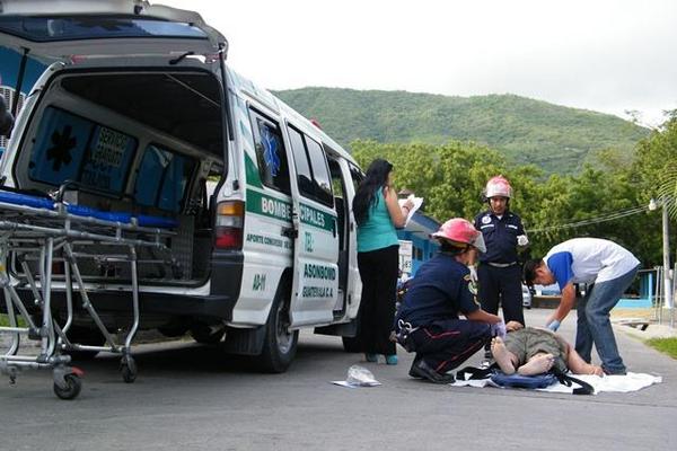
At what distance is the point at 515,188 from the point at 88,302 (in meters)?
49.7

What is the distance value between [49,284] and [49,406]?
0.70 m

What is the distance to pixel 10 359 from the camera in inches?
196

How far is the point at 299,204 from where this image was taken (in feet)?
22.8

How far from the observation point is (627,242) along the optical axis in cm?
5409

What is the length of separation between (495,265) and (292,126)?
98.7 inches

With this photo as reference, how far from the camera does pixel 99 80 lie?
22.1ft

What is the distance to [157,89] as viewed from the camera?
714 centimetres

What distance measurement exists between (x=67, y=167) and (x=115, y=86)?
0.75 meters

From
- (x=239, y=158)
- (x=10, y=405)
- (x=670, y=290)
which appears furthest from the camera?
(x=670, y=290)

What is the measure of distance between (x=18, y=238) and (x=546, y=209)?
48713 mm

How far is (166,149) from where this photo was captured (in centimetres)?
820

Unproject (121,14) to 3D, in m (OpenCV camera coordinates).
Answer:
(-1.31, -1.28, 5.30)

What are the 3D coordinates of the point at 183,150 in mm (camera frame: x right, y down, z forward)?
(-1498, -724, 8461)

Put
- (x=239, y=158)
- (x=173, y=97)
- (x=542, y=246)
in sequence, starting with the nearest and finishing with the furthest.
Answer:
(x=239, y=158) < (x=173, y=97) < (x=542, y=246)

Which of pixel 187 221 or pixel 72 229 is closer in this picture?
pixel 72 229

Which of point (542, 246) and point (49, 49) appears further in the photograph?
point (542, 246)

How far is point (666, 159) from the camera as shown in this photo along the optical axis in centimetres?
4209

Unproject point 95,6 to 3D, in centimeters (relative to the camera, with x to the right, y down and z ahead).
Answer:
(-144, -130, 519)

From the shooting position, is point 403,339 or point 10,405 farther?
point 403,339

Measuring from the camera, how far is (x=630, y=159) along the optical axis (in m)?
58.2

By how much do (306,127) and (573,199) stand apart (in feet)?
155

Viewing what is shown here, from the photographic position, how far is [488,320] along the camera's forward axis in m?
6.64
